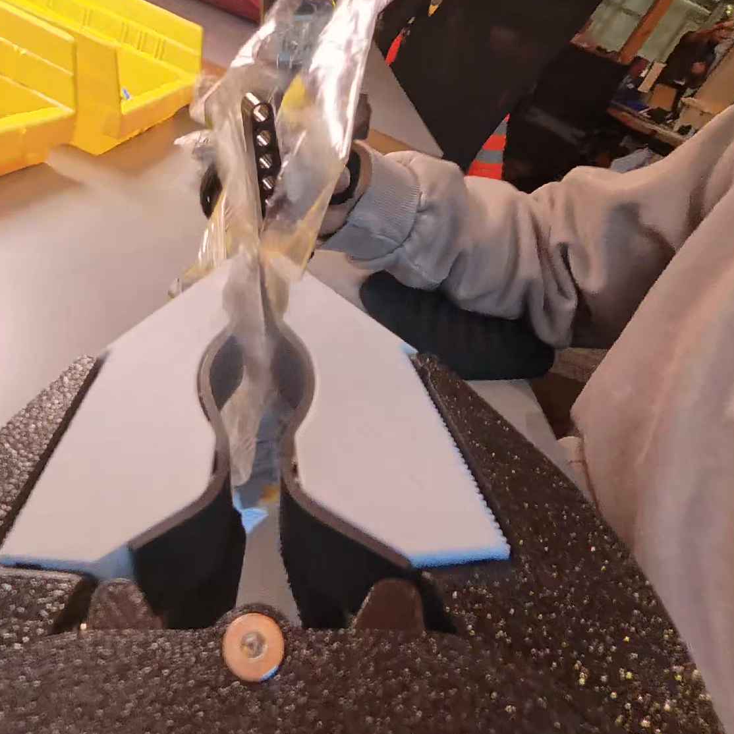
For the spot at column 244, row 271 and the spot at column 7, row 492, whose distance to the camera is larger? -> The spot at column 244, row 271.
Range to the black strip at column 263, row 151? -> Roughly 13.2cm.
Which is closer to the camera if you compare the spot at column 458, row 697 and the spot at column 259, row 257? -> The spot at column 458, row 697.
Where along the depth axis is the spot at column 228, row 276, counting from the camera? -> Roughly 11.4cm.
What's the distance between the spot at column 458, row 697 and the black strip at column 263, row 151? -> Roughly 12.1cm.
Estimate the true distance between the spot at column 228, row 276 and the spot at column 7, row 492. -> Roughly 6.3cm.
